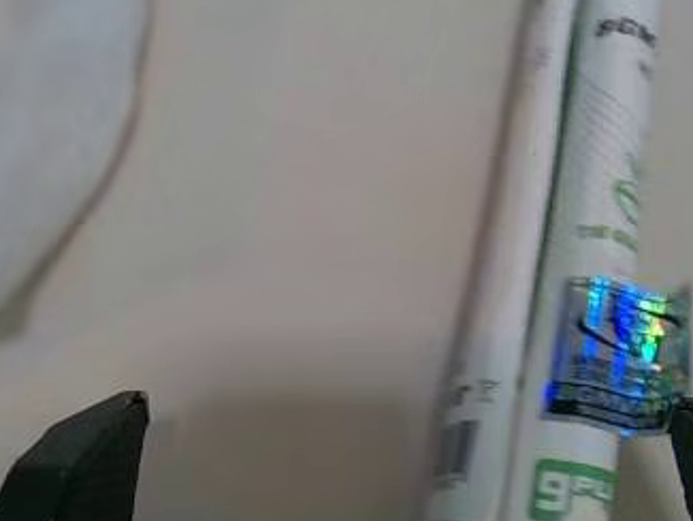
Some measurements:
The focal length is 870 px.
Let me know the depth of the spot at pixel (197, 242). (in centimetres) 15.4cm
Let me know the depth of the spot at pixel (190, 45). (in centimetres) 17.4cm
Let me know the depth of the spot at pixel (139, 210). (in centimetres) 15.6cm
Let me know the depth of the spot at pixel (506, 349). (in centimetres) 12.4cm
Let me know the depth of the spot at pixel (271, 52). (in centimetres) 17.4cm
